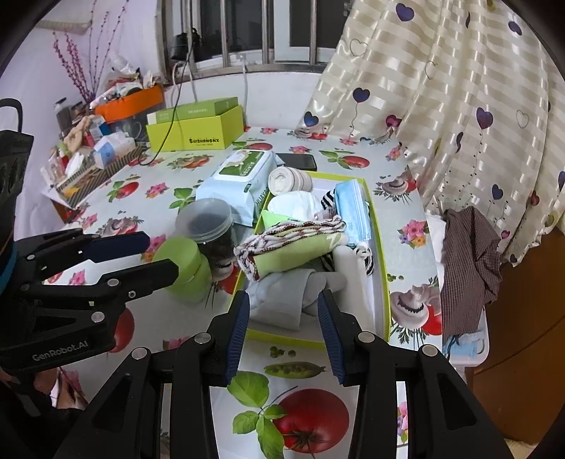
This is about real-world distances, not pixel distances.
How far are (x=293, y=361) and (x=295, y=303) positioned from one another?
64 mm

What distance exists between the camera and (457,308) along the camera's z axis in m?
0.385

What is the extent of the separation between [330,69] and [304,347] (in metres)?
0.616

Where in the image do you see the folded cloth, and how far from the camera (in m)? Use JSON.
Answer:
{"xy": [293, 243], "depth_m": 0.199}

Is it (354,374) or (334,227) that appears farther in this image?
(334,227)

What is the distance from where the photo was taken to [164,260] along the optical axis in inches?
4.98

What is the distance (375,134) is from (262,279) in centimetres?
55.5

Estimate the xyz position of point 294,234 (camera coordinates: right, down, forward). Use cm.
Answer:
(1.2, -0.5, 19.9)

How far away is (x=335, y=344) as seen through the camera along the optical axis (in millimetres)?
80

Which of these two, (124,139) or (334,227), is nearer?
(334,227)

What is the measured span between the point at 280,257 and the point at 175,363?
0.453ft

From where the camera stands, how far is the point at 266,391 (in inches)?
6.50

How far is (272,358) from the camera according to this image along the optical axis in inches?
7.45

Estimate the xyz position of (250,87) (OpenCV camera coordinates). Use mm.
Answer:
(-98, -472, 546)

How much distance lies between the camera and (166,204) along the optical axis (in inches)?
14.25

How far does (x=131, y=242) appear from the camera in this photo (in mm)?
147

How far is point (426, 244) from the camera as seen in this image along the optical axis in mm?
260

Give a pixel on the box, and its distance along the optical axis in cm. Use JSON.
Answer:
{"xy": [382, 282], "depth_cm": 21.5}

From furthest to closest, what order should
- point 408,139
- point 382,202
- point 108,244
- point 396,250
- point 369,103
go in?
point 408,139 > point 369,103 > point 382,202 > point 396,250 > point 108,244
